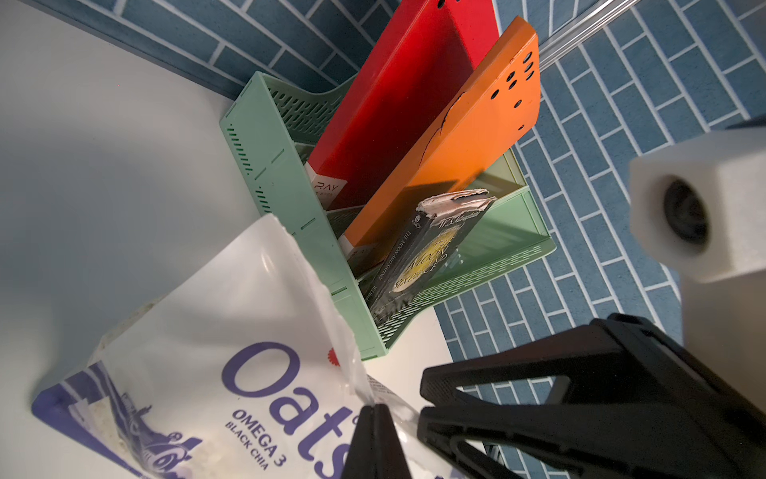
In the camera image, if the gripper moves a little to the right, is it moving toward or away from the black book near (448, 213)?
(1) away from (2) toward
(2) toward

If the gripper closed right now aiming at the black book near (448, 213), on which side of the black book near (448, 213), from the camera's view, would the gripper close, right or left?
(1) left (2) right
(1) left

